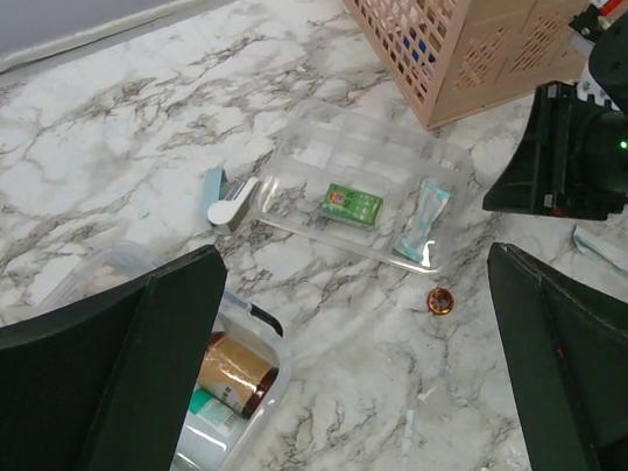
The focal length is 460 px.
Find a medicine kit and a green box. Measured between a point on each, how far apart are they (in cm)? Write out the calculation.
Medicine kit: at (265, 345), depth: about 36.8 cm
Green box: at (352, 205), depth: about 46.0 cm
Offset across the image: about 12.9 cm
Depth offset = 46.0 - 36.8 = 9.2 cm
Distance = sqrt(offset across the image^2 + depth offset^2) = sqrt(12.9^2 + 9.2^2) = 15.8 cm
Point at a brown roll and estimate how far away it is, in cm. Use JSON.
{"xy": [235, 367], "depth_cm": 35.8}
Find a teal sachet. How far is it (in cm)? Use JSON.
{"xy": [422, 219], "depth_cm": 48.3}
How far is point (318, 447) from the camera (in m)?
0.381
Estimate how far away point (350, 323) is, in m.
0.431
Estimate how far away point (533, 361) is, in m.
0.110
